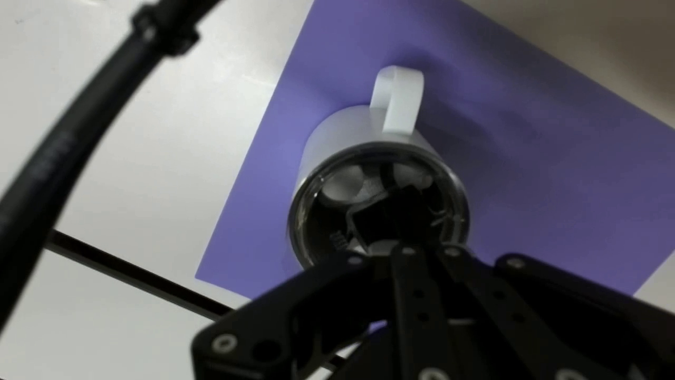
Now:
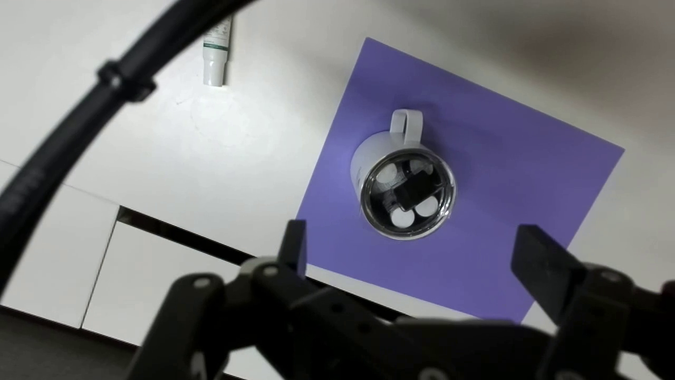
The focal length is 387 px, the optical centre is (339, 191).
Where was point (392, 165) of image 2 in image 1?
[357, 169]
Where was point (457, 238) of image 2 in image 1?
hidden
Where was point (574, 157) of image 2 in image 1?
[660, 175]
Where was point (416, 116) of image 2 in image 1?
[413, 83]
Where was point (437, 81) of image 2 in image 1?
[459, 27]
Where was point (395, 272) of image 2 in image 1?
hidden
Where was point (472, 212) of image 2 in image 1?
[488, 242]
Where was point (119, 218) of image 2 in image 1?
out of view
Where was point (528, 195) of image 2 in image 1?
[577, 225]
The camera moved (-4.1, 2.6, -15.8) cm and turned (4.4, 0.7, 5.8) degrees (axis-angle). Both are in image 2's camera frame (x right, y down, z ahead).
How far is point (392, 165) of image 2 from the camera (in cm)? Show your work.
Same point in image 1: (357, 169)
Lens distortion: small
With the camera's turn undone = (357, 169) rotated by (-4.4, -0.7, -5.8) degrees = (351, 197)
Parallax in x = 351 - 392 = -41 px
Pixels from centre = 351 - 339 = 12 px
Depth = (focal length × move right - pixels from centre × move ahead) / parallax = (387 × (-4.1) - 12 × (-15.8)) / (-41) = (-1586.7 - (-189.6)) / (-41) = -1397.1 / (-41) = 34.1 cm
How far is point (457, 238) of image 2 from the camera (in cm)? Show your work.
Same point in image 1: hidden, so can't triangulate
Depth ≈ 46.6 cm
